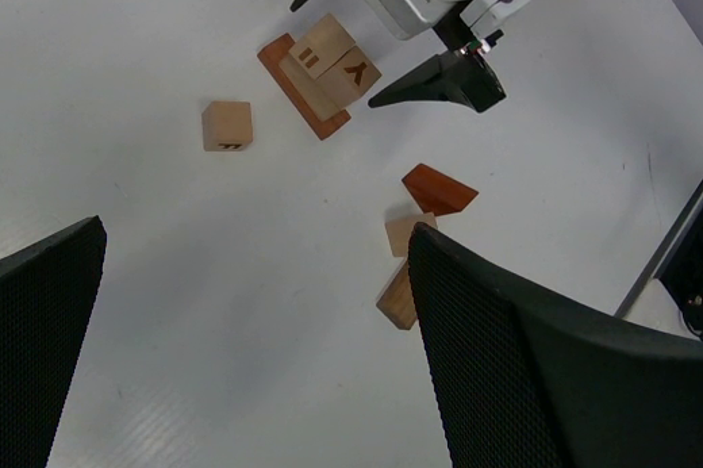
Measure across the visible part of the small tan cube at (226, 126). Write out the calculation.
Physical size: about 3.6 cm
Edge pixels: (203, 126), (252, 126)
Size in the image = 252 - 203 = 49 px
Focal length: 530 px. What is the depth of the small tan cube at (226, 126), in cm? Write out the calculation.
Depth = focal length * physical size / size in the image = 530 * 3.6 / 49 = 38.9 cm
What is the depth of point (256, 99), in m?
0.43
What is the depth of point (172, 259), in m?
0.38
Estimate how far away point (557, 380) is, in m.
0.07
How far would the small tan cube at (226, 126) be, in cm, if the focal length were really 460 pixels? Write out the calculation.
Depth = focal length * physical size / size in the image = 460 * 3.6 / 49 = 33.8 cm
